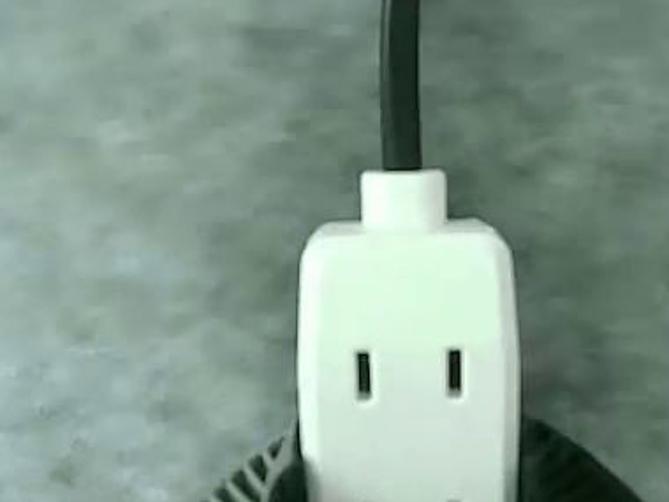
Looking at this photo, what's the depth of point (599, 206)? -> about 116 millimeters
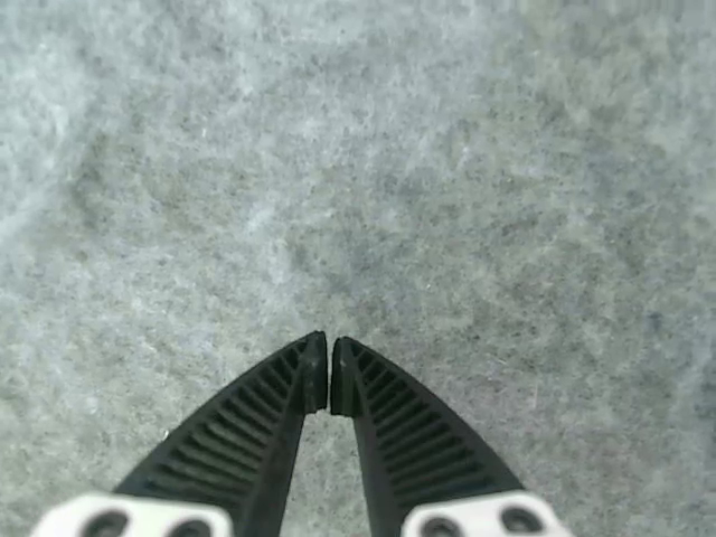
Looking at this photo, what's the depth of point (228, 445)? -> about 89 millimeters
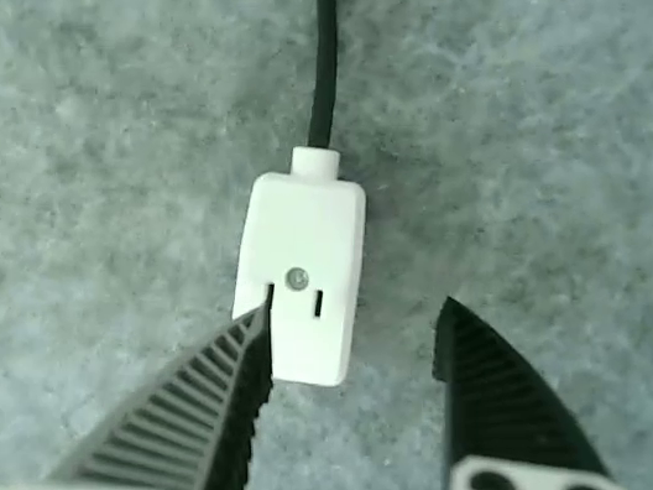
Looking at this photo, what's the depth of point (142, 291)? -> about 161 millimeters
